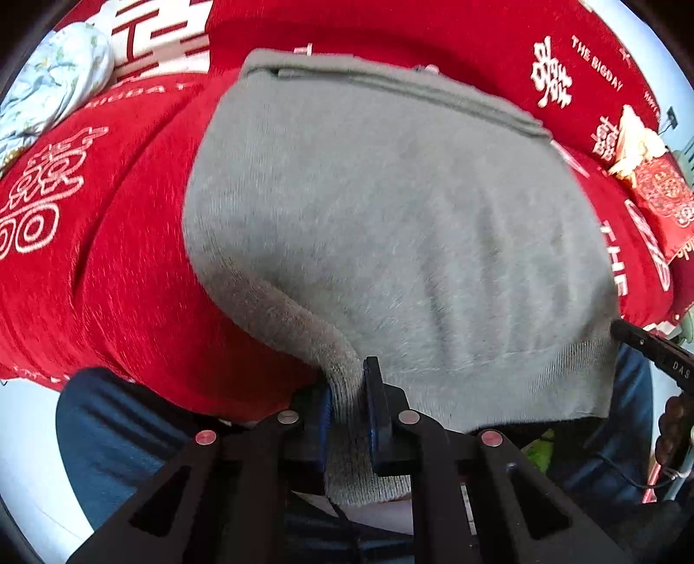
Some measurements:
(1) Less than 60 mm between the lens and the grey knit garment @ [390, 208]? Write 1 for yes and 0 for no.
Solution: 0
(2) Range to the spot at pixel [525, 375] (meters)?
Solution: 0.142 m
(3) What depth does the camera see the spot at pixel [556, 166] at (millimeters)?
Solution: 241 mm
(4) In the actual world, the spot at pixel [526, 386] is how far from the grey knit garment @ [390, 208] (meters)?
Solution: 0.144 m
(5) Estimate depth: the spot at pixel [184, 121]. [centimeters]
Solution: 17.7 cm
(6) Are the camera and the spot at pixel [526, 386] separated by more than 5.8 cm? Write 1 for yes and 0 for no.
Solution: 1
